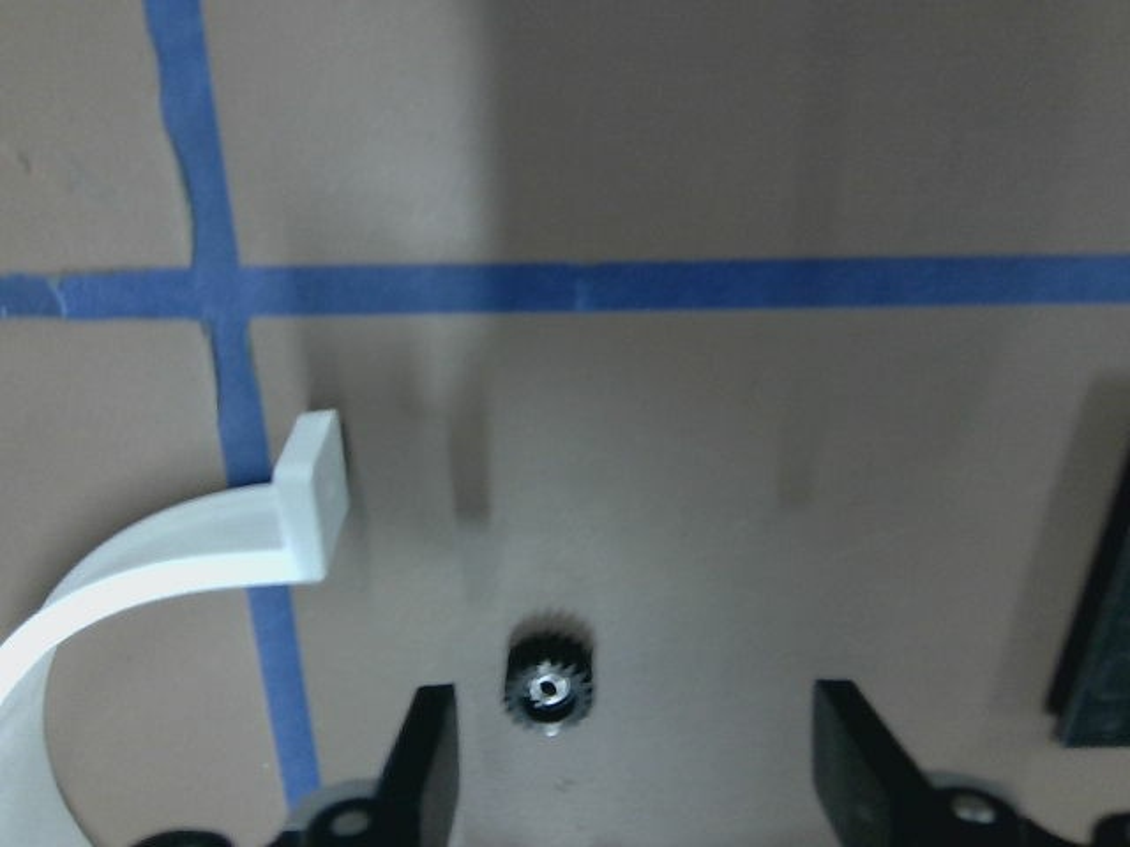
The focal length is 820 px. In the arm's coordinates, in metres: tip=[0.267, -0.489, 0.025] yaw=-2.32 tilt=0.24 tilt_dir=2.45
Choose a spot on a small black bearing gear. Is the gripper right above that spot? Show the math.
Small black bearing gear: at (548, 692)
Going straight down, the gripper lands at: (620, 619)
Gap right in the image ≈ -0.018 m
Gap up in the image ≈ -0.016 m
Image right, in the arm's axes = (cos(yaw), sin(yaw)) = (cos(-2.32), sin(-2.32)) = (-0.681, -0.732)
Image up, in the arm's axes = (-sin(yaw), cos(yaw)) = (0.732, -0.681)
Move = gap right × image right + gap up × image up = -0.018 × (-0.681, -0.732) + (-0.016) × (0.732, -0.681) = (0.001, 0.024) m
New position = tip + move = (0.267, -0.489) + (0.001, 0.024) = (0.268, -0.465) m
Distance to move = √(0.001² + 0.024²) = 0.024 m
Lined up (within 0.02 m)? 0.024 ≥ 0.02, so no
